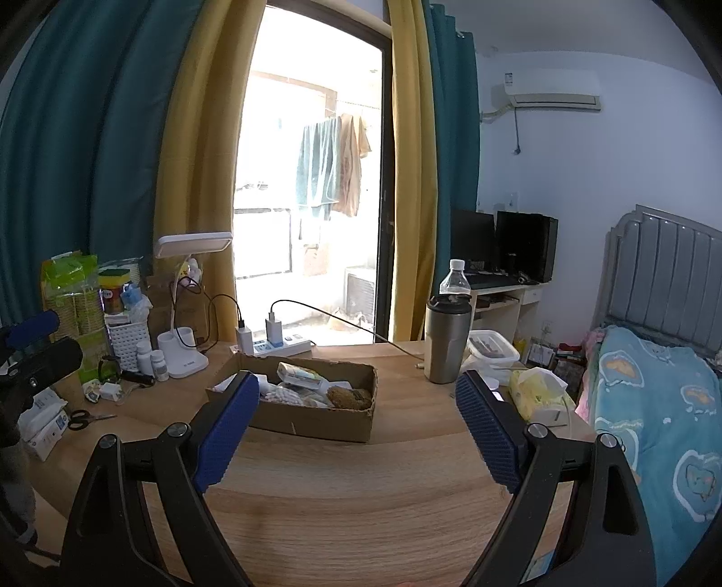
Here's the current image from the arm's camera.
Q: The spot at (594, 281) — depth? (in m) A rough figure will do.
A: 1.5 m
Q: Which object, the spot at (303, 495) or the spot at (421, 392), has more distance to the camera?
A: the spot at (421, 392)
Q: What's the distance from my viewpoint to the spot at (408, 230)? (in m) A rough figure will do.
A: 1.1 m
Q: Find the distance between the spot at (379, 268) and the camera. (in m) A rough figure will do.
A: 1.5 m
Q: How long would a straight line from the spot at (421, 392) to the spot at (357, 261) be? (in m) A rough figure will do.
A: 1.5 m
Q: What's the z-distance of the spot at (357, 261) from the camera? (in m) A rough figure will do.
A: 1.9 m
